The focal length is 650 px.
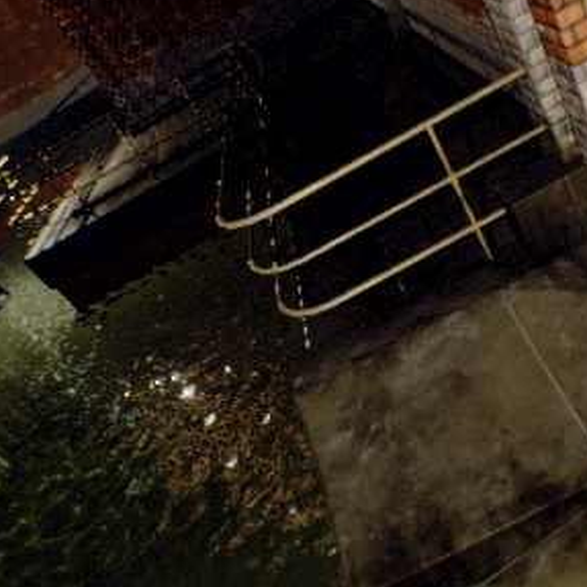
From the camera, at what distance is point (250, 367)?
533 inches

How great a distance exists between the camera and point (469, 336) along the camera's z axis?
3847 millimetres

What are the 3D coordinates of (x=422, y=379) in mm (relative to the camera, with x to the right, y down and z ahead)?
(801, 521, 3873)

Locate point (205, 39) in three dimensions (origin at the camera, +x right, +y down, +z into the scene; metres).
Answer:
(-1.52, -4.72, 12.59)

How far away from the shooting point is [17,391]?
18.0 m

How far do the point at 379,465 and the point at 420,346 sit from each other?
0.76 metres

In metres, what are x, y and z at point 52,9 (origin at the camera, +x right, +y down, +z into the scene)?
(-4.11, -5.00, 12.27)

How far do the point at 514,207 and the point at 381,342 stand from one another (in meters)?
1.18

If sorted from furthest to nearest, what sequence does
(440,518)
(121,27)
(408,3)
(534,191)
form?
(121,27), (408,3), (534,191), (440,518)

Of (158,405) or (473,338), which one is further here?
(158,405)

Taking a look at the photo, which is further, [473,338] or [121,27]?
[121,27]

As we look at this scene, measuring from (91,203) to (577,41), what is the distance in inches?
423

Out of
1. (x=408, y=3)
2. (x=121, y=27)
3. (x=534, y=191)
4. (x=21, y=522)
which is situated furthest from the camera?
(x=21, y=522)

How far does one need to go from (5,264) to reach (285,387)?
34.4ft

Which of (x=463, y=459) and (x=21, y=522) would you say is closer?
(x=463, y=459)

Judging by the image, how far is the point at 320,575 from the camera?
9.99m

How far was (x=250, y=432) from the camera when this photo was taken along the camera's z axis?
514 inches

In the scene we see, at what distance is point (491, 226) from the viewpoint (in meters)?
4.56

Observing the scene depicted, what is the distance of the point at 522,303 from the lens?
3.78 m

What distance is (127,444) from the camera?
15828mm

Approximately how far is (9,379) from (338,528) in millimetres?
16100

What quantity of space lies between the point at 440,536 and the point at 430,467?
42cm

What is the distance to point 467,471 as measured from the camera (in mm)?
3402
